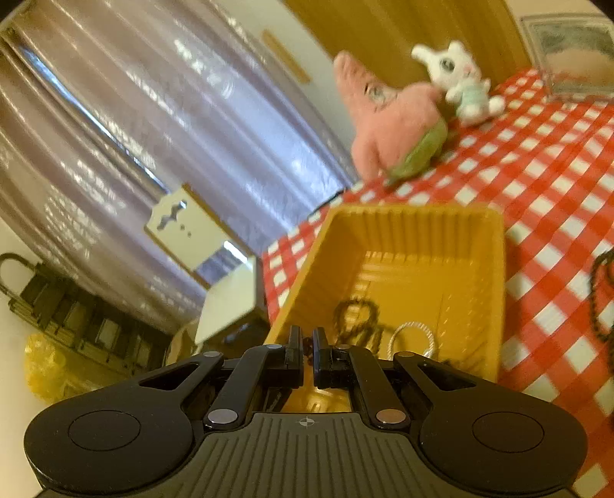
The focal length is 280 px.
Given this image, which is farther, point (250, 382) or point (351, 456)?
point (250, 382)

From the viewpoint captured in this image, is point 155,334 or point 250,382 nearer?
point 250,382

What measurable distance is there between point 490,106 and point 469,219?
33.1cm

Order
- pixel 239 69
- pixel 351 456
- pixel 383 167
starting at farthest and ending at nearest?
1. pixel 239 69
2. pixel 383 167
3. pixel 351 456

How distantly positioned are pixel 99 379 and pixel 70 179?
1188 mm

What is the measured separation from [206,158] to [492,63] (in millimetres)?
1253

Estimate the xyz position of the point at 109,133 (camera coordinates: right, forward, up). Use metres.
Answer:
(-0.986, 1.073, 0.658)

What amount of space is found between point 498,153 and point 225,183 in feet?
4.124

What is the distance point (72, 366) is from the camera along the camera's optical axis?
120.7cm

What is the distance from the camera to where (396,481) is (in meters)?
0.037

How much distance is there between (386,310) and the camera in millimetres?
328

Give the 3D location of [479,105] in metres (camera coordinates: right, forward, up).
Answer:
(0.317, 0.398, 0.293)

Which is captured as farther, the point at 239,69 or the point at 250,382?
the point at 239,69

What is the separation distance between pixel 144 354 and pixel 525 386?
84.10 inches

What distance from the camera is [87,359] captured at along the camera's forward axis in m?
1.326

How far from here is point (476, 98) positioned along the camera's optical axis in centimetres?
39.6

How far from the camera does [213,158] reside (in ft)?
4.231

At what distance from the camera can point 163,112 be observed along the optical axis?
1103mm

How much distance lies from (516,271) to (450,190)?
186 millimetres

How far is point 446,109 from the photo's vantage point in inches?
18.30

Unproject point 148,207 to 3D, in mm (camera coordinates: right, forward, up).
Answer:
(-835, 1330, 302)

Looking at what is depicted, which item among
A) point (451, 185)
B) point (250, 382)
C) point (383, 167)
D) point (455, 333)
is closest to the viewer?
point (250, 382)

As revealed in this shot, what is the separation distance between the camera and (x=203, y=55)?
98.0 centimetres
